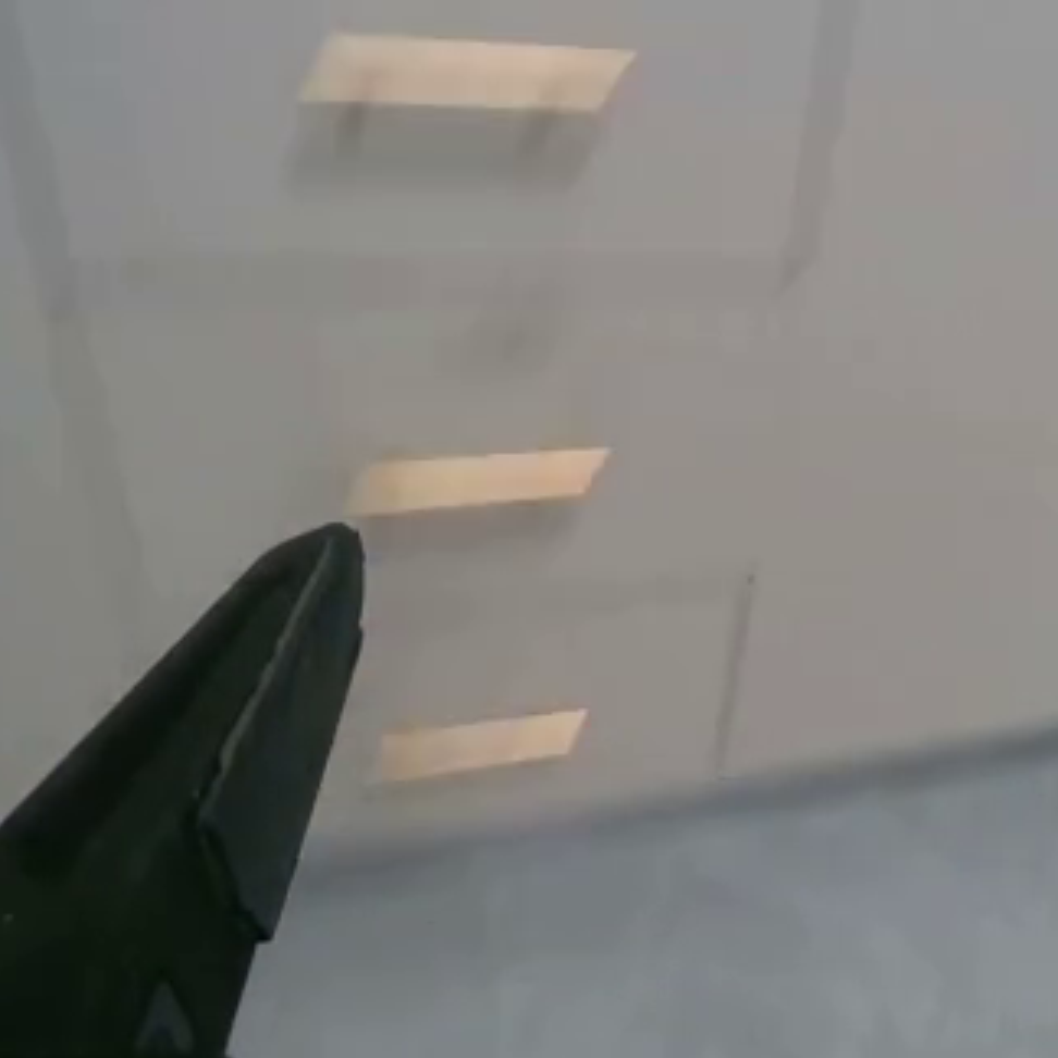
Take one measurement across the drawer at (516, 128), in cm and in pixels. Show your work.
Real size ≈ 35.4 cm
Edges: (47, 128), (801, 128)
Apparent size = 801 − 47 = 754 px
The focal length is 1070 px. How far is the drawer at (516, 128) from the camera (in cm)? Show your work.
Depth = focal length × real size / apparent size = 1070 × 35.4 / 754 = 50.2 cm
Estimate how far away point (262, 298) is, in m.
0.525
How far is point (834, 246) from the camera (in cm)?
60.9
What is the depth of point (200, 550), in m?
0.593
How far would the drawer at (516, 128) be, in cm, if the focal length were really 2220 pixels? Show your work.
Depth = focal length × real size / apparent size = 2220 × 35.4 / 754 = 104.2 cm
